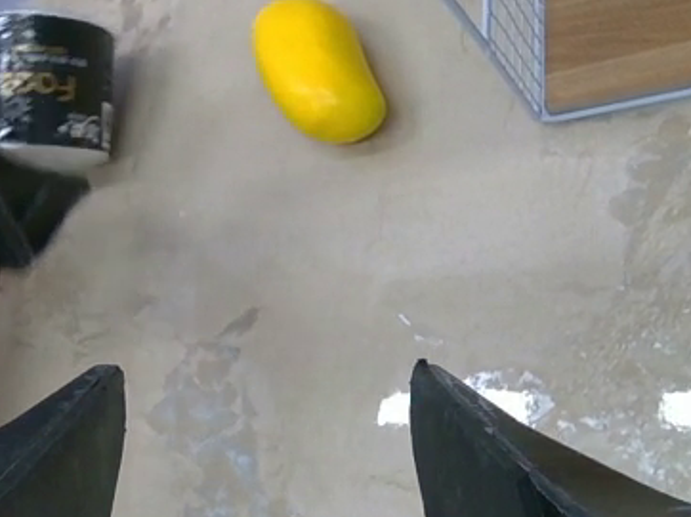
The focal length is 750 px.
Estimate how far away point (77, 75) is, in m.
0.597
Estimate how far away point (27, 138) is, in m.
0.583
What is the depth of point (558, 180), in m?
0.388
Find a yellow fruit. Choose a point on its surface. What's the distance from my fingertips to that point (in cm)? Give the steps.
Where the fingertips would meet: at (263, 373), depth ≈ 14.9 cm
Yellow fruit: at (314, 65), depth ≈ 44.5 cm
Forward = object depth - fingertip depth = 44.5 - 14.9 = 29.6 cm
Right of the fingertips ≈ 2.7 cm
Down from the fingertips ≈ -14.6 cm
Total distance = sqrt(forward^2 + right^2 + down^2) = sqrt(29.6^2 + 2.7^2 + (-14.6)^2) = 33.1 cm
